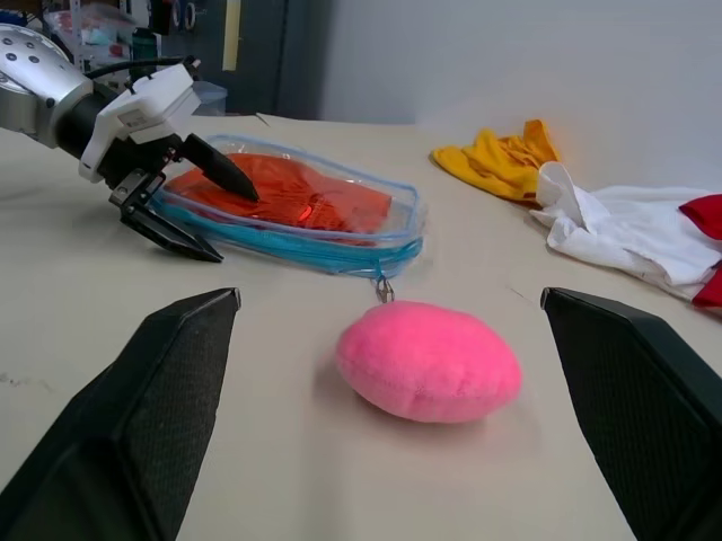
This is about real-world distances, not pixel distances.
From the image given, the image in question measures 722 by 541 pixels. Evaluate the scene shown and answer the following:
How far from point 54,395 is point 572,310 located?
0.233 m

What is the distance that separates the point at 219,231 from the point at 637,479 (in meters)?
0.323

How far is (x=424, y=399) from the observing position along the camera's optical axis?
8.15 inches

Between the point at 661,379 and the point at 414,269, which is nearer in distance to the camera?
the point at 661,379

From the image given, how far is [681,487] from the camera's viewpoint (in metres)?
0.059

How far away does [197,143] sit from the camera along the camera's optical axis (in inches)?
13.41

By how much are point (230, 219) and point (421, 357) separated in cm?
20.5

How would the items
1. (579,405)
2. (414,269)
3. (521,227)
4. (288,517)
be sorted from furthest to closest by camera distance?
(521,227) > (414,269) > (288,517) > (579,405)

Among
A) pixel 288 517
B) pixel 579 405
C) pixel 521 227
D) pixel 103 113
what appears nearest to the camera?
pixel 579 405

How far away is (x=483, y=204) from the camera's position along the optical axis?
62.4 cm

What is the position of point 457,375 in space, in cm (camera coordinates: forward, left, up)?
(20.8, -4.6, -5.0)

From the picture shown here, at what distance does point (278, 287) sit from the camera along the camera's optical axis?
32.8 centimetres

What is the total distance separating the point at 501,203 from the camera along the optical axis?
25.43 inches

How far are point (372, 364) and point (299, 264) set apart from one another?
166 millimetres

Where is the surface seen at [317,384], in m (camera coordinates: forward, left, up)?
(0.247, 0.022, -0.064)

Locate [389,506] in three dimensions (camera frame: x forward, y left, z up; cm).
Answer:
(19.3, -1.4, -10.4)

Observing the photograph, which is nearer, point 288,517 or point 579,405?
point 579,405

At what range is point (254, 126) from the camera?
75.4 cm

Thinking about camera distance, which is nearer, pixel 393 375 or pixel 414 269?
pixel 393 375

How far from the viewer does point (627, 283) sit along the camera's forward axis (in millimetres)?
473

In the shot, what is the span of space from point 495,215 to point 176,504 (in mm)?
570

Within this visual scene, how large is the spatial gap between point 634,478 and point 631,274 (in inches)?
19.70

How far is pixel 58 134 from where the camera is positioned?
29.7 centimetres
